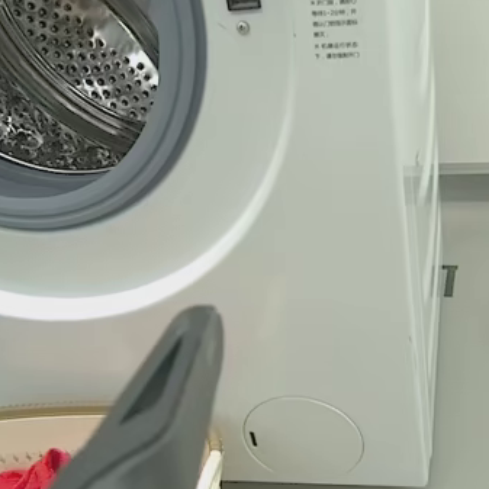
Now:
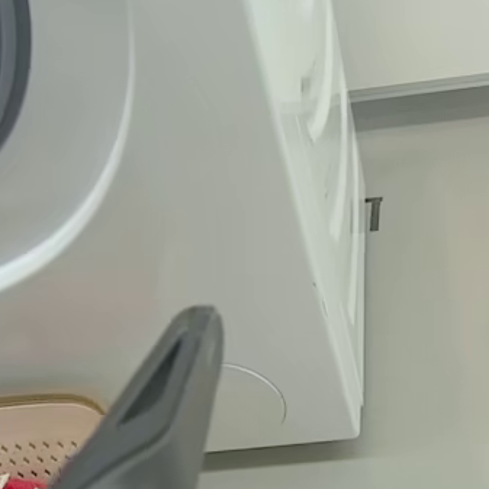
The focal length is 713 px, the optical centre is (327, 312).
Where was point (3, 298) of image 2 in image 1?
[132, 318]
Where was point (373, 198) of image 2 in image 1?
[449, 265]
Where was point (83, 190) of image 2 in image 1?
[219, 232]
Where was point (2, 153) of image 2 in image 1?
[156, 193]
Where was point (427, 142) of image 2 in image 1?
out of view
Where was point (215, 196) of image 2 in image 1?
[336, 250]
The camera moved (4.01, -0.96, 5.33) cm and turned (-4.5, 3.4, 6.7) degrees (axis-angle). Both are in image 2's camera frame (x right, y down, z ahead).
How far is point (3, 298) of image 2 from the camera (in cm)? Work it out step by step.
In image 1: (132, 318)
Lens distortion: small
With the camera's turn undone = (132, 318) rotated by (4.5, -3.4, -6.7) degrees = (84, 287)
Disparity in x = 84 − 3 = 81 px
Pixels from centre = 84 − 327 = -243 px
Depth = (focal length × move right − pixels from centre × move ahead) ÷ disparity = (713 × 4.01 − (-243) × 5.33) ÷ 81 = (2859.13 − (-1295.19)) ÷ 81 = 4154.32 ÷ 81 = 51.3 cm
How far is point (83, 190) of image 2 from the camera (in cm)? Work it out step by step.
In image 1: (219, 232)
Lens distortion: small
With the camera's turn undone = (219, 232) rotated by (4.5, -3.4, -6.7) degrees = (162, 190)
Disparity in x = 162 − 83 = 79 px
Pixels from centre = 162 − 327 = -165 px
Depth = (focal length × move right − pixels from centre × move ahead) ÷ disparity = (713 × 4.01 − (-165) × 5.33) ÷ 79 = (2859.13 − (-879.45)) ÷ 79 = 3738.58 ÷ 79 = 47.3 cm
